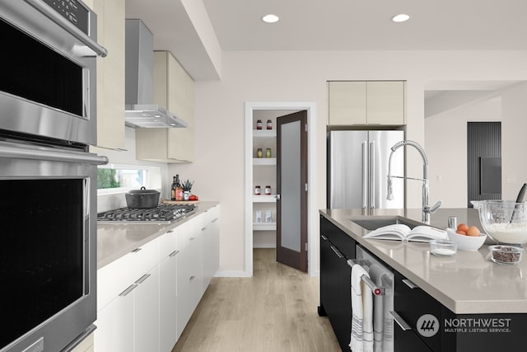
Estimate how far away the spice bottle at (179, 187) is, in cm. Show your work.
Endpoints: (178, 174), (178, 201)
Actual size ≈ 29.0 cm
Size in pixels = 201 − 174 = 27 px
Focal length ≈ 340 px
Distance = focal length × actual size ÷ size in pixels = 340 × 29.0 ÷ 27 = 365.2 cm
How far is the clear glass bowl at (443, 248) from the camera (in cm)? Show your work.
Endpoints: (429, 247), (456, 247)
Actual size ≈ 9.6 cm
Size in pixels = 456 − 429 = 27 px
Distance = focal length × actual size ÷ size in pixels = 340 × 9.6 ÷ 27 = 120.9 cm
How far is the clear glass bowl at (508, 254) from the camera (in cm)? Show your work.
Endpoints: (489, 252), (522, 254)
Actual size ≈ 10.3 cm
Size in pixels = √((522 − 489)² + (254 − 252)²) = 33 px
Distance = focal length × actual size ÷ size in pixels = 340 × 10.3 ÷ 33 = 106.1 cm
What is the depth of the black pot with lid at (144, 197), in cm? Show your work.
Endpoints: (125, 197), (160, 197)
Actual size ≈ 27.4 cm
Size in pixels = 160 − 125 = 35 px
Distance = focal length × actual size ÷ size in pixels = 340 × 27.4 ÷ 35 = 266.2 cm
